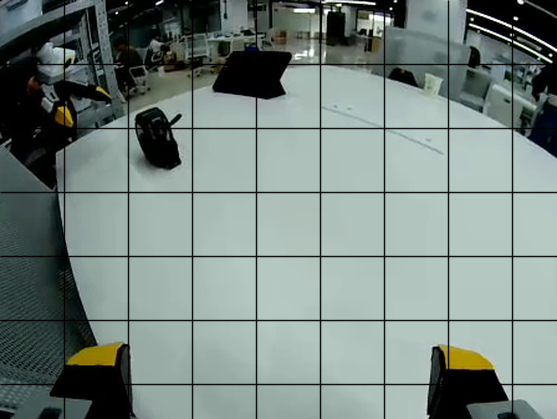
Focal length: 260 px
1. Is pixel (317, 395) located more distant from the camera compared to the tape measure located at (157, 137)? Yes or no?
No.
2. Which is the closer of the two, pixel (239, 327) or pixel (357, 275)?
Pixel (239, 327).
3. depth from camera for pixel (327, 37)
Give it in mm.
4808 millimeters.
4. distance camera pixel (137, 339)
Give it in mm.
183 millimeters.
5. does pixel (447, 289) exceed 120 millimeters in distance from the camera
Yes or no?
Yes.
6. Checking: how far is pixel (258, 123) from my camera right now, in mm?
476 millimeters.
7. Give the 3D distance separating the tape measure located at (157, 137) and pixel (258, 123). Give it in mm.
188 millimeters.
